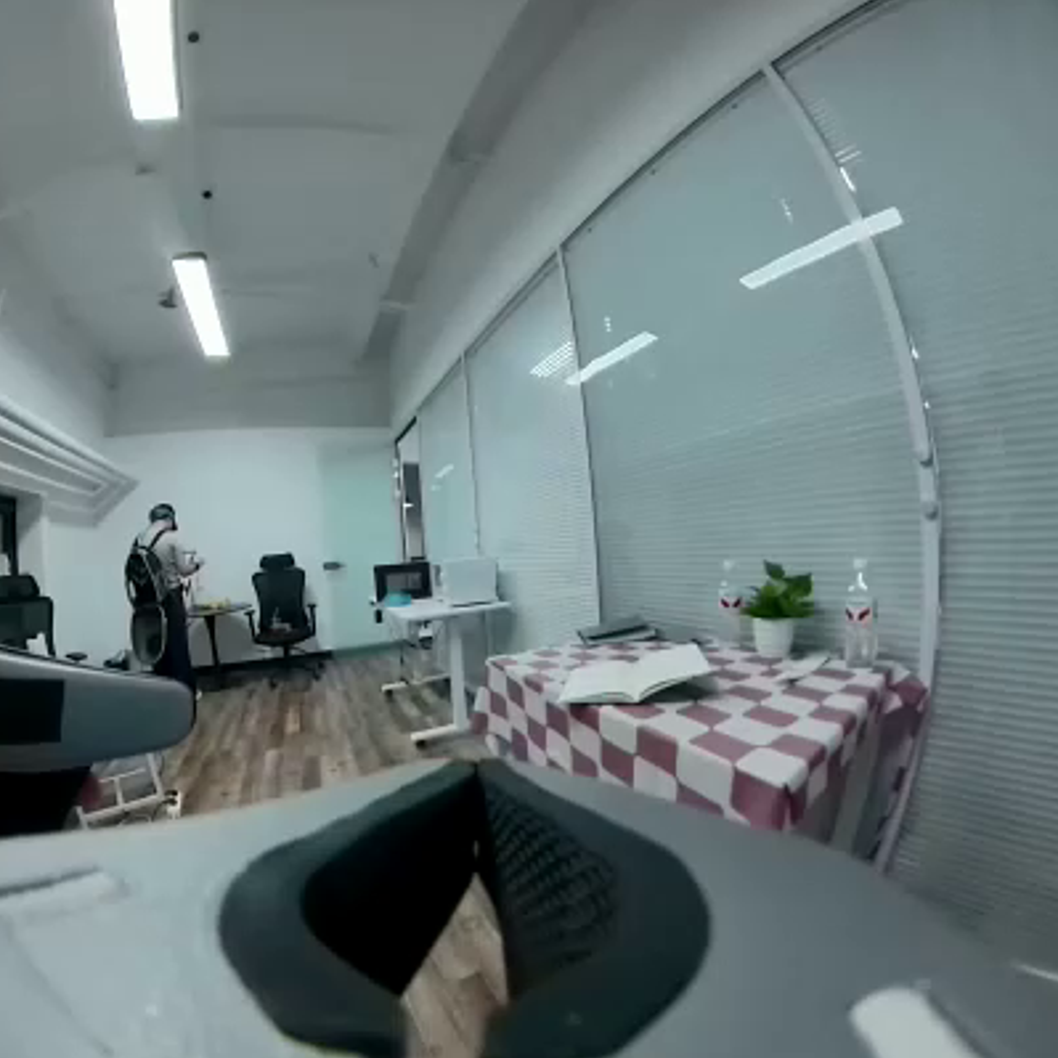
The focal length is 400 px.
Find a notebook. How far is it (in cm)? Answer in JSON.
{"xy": [643, 672], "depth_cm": 76.0}
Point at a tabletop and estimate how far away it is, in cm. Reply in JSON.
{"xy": [751, 738], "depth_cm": 49.5}
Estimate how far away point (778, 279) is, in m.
0.769
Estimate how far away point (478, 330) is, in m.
2.262
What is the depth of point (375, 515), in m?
4.233
